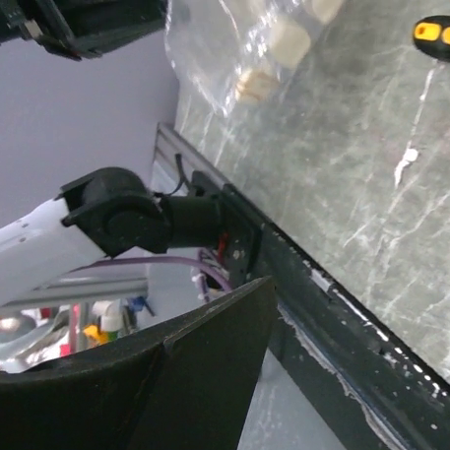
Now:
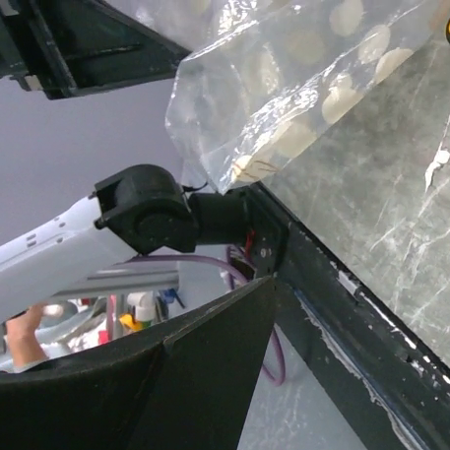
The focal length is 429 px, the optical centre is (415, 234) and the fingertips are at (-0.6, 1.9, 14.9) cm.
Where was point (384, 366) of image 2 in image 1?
[358, 360]
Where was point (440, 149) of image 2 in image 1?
[409, 147]
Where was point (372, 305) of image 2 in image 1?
[345, 301]
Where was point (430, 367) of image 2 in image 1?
[402, 358]
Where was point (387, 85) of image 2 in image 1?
[358, 87]
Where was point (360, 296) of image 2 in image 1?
[333, 293]
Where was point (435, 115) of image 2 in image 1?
[404, 116]
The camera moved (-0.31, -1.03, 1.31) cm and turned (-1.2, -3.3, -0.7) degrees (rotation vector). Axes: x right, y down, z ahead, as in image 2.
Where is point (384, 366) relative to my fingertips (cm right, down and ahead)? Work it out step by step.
Match in image 1: (358, 360)
Lens distortion: small
Without the rotation = (358, 360) rotated by (1.2, 3.3, 0.7) degrees = (382, 349)
Parallax in y = 349 - 366 = -17 px
Pixels from centre = 349 - 234 = 115 px
Depth = (focal length * move down - pixels from centre * move ahead) / parallax = (429 * (-1.03) - 115 * 1.31) / (-17) = (-441.87 - 150.65) / (-17) = -592.52 / (-17) = 34.9 cm
Right of the camera = (x - centre x) * depth / focal length = (384 - 415) * 34.9 / 429 = -2.5 cm
Down from the camera = (y - centre y) * depth / focal length = (366 - 234) * 34.9 / 429 = 10.7 cm
From the fingertips = (right, down, depth) - fingertips = (-2.5, 10.7, 34.9) - (-0.6, 1.9, 14.9) = (-1.9, 8.8, 20.0) cm
If I closed now, would that point be between the fingertips? no
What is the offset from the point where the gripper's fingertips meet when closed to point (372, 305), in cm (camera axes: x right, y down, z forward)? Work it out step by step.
Match in image 1: (345, 301)
Lens distortion: small
Without the rotation = (345, 301) rotated by (1.2, 3.3, 0.7) degrees = (370, 291)
Parallax in y = 291 - 305 = -14 px
Pixels from centre = 291 - 234 = 57 px
Depth = (focal length * move down - pixels from centre * move ahead) / parallax = (429 * (-1.03) - 57 * 1.31) / (-14) = (-441.87 - 74.67) / (-14) = -516.54 / (-14) = 36.9 cm
Right of the camera = (x - centre x) * depth / focal length = (372 - 415) * 36.9 / 429 = -3.7 cm
Down from the camera = (y - centre y) * depth / focal length = (305 - 234) * 36.9 / 429 = 6.1 cm
From the fingertips = (right, down, depth) - fingertips = (-3.7, 6.1, 36.9) - (-0.6, 1.9, 14.9) = (-3.1, 4.2, 22.0) cm
If I closed now, would that point be between the fingertips? no
